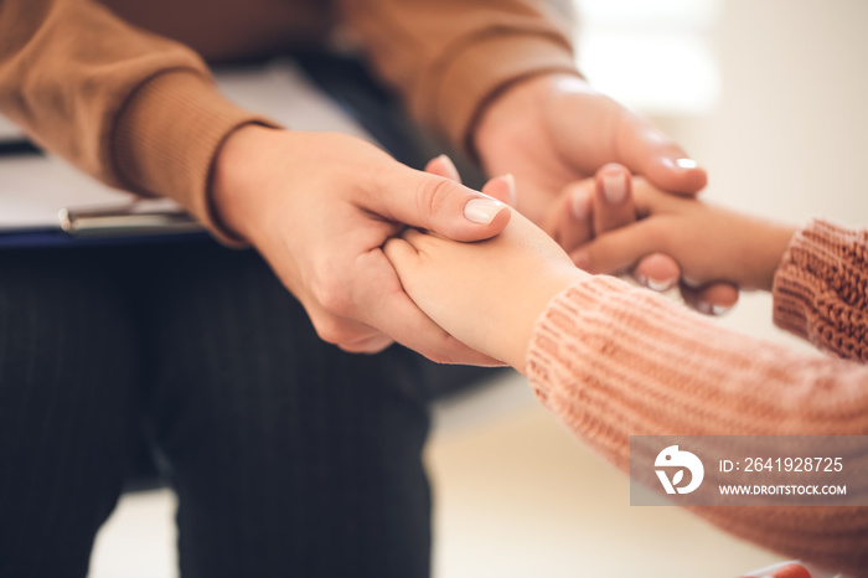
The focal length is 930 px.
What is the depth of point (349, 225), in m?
0.401
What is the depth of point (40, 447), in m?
0.416
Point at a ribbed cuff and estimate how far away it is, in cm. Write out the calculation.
Location: (177, 140)
Edge pixels: (170, 71), (218, 240)
Size in the image = sqrt((218 - 170)**2 + (240 - 71)**2) = 176 px
True size ~ 8.5 cm
Distance = focal length * true size / size in the image = 930 * 8.5 / 176 = 44.9 cm
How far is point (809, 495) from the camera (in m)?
0.297
